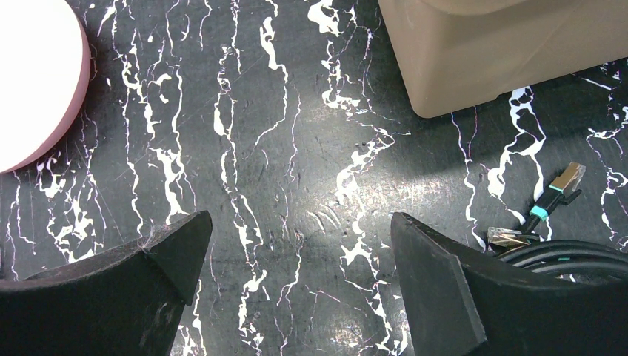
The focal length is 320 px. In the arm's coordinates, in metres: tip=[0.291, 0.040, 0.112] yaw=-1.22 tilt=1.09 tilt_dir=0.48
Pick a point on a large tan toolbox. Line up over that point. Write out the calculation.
Large tan toolbox: at (478, 47)
Where the gripper would land: (334, 230)
Gap right in the image ~ 0.085 m
Gap up in the image ~ 0.074 m
Image right, in the arm's axes = (cos(yaw), sin(yaw)) = (cos(-1.22), sin(-1.22)) = (0.344, -0.939)
Image up, in the arm's axes = (-sin(yaw), cos(yaw)) = (0.939, 0.344)
Move = gap right * image right + gap up * image up = 0.085 * (0.344, -0.939) + 0.074 * (0.939, 0.344) = (0.099, -0.054) m
New position = tip + move = (0.291, 0.040) + (0.099, -0.054) = (0.390, -0.014) m
Length of the move = sqrt(0.099**2 + (-0.054)**2) = 0.113 m
Already lined up (within 0.02 m)? 0.113 >= 0.02, so no
